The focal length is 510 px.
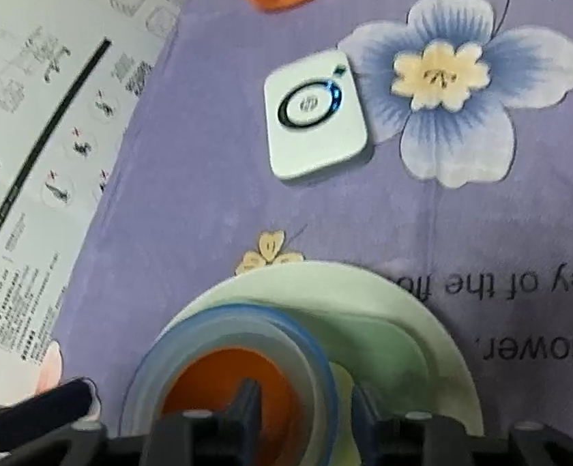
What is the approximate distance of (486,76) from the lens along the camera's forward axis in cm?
28.9

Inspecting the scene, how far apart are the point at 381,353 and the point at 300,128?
0.152 m

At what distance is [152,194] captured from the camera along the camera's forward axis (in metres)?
0.366

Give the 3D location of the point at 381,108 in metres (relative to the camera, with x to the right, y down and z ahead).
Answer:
(0.059, -0.079, 0.310)

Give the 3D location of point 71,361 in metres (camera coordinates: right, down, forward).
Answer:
(-0.153, 0.088, 0.328)

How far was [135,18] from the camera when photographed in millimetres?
502

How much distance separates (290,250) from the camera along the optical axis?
286 millimetres

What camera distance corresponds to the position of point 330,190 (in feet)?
0.972

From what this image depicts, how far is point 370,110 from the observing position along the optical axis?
31.3cm

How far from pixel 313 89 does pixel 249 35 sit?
0.131 m

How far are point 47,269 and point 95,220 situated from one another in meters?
0.059

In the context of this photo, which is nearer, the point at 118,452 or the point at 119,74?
the point at 118,452

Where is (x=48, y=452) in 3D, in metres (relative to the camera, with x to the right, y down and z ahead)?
(-0.043, 0.038, 0.077)

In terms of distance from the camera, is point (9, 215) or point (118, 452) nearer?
point (118, 452)

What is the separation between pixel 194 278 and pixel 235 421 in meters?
0.215

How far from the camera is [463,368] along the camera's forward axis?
194mm

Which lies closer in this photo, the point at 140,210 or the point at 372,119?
the point at 372,119

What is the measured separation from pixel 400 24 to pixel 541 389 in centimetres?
27.0

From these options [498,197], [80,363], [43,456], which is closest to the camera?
[43,456]

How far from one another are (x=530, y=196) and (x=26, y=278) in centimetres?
37.3

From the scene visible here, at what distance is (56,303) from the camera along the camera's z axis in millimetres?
387

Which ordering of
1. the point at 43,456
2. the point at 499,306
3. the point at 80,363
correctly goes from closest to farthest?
1. the point at 43,456
2. the point at 499,306
3. the point at 80,363

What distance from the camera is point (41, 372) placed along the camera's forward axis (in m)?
0.343
